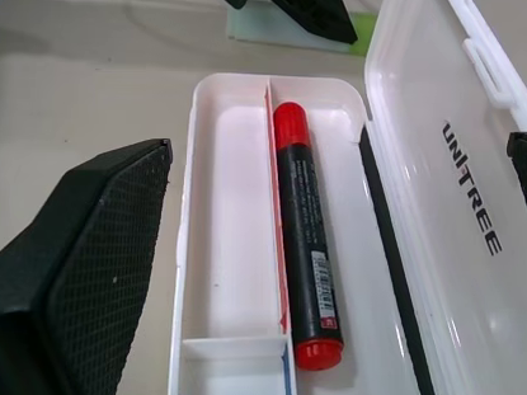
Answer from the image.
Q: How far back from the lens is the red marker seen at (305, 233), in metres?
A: Approx. 0.192 m.
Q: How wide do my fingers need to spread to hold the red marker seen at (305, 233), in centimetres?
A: Approx. 1.6 cm.
